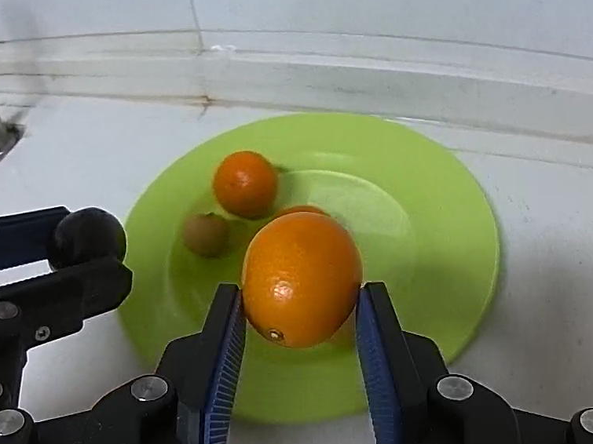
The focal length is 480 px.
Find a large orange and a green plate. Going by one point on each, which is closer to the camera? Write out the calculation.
Large orange: pixel (303, 266), depth ≈ 10.7 cm
Green plate: pixel (421, 223), depth ≈ 27.2 cm
Compare the depths: 10.7 < 27.2
Answer: large orange
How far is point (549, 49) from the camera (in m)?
0.300
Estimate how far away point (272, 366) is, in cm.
21.5
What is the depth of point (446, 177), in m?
0.284
